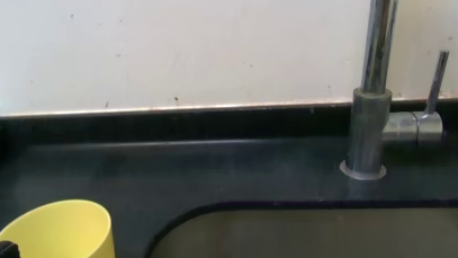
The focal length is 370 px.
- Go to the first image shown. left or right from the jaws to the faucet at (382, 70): right
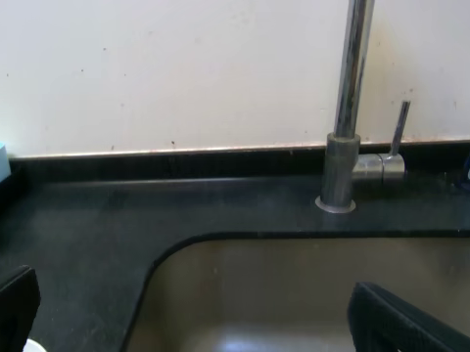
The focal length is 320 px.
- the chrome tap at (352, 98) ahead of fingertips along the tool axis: 311 mm
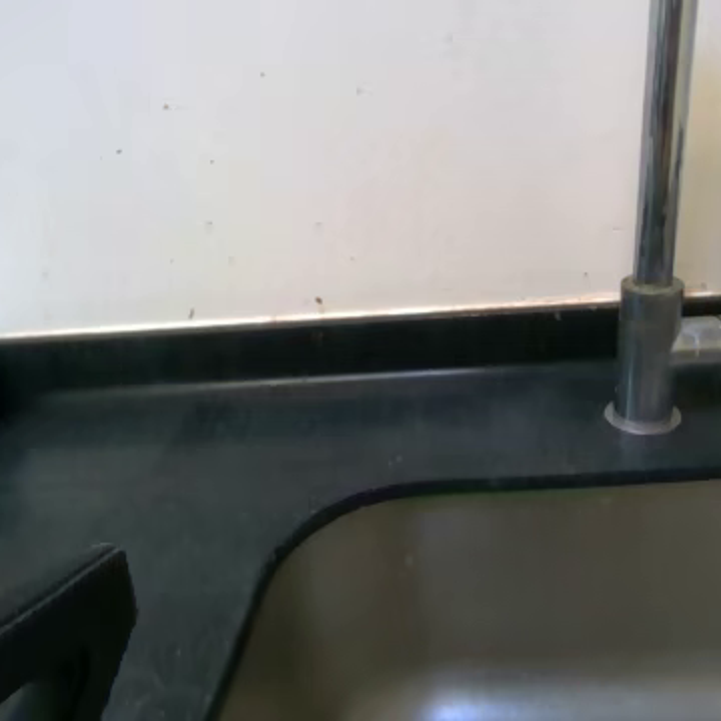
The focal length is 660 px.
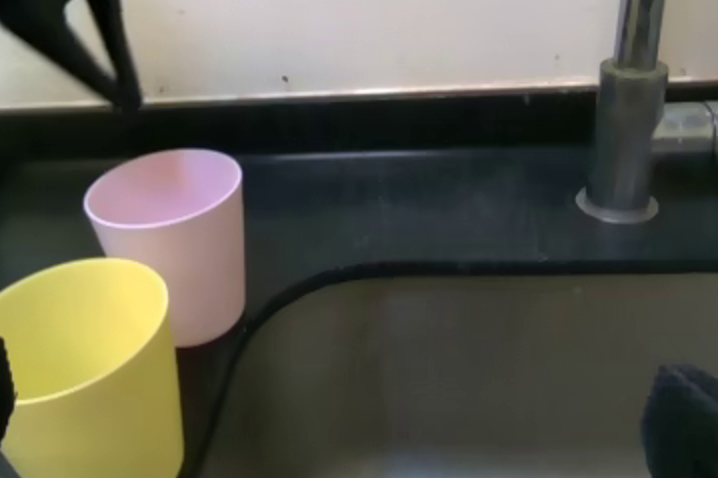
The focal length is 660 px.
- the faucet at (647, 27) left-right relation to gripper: right
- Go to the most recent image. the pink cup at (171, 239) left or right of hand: left
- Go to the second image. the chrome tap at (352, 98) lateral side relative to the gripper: right
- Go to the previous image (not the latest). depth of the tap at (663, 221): 397 mm
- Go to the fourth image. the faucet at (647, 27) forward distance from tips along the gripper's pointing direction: 308 mm
